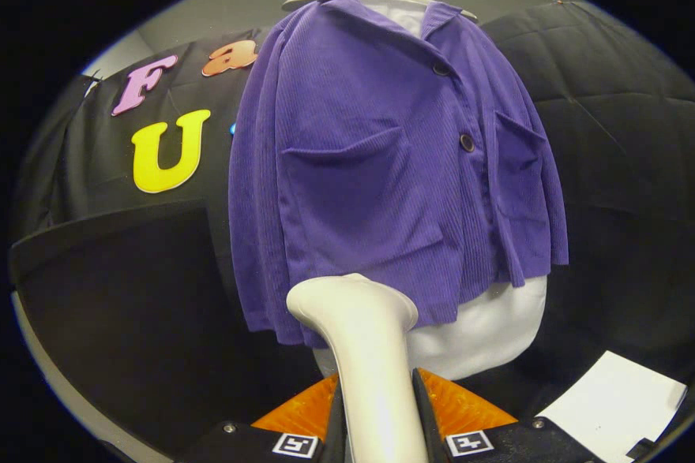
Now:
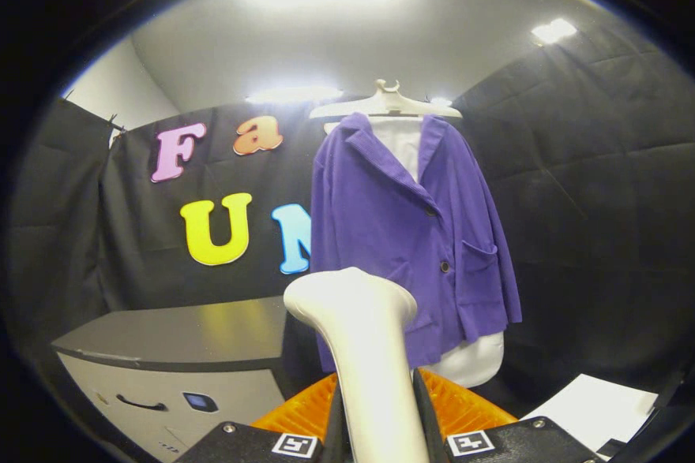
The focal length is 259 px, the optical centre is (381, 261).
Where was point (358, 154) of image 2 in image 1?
[335, 13]
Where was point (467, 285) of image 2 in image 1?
[503, 184]
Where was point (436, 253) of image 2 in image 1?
[451, 119]
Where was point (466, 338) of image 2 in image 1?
[504, 273]
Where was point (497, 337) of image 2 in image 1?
[539, 283]
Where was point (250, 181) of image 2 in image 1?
[213, 100]
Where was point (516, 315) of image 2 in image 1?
[561, 252]
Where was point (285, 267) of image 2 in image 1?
hidden
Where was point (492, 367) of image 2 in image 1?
[527, 335]
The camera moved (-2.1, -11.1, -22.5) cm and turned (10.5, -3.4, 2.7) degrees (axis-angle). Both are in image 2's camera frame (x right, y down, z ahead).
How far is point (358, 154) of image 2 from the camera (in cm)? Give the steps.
Match in image 1: (335, 13)
Lens distortion: too large to triangulate
Depth by eye ≈ 46.4 cm
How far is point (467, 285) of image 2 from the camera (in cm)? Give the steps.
Match in image 1: (503, 184)
Lens distortion: too large to triangulate
Depth by eye ≈ 48.1 cm
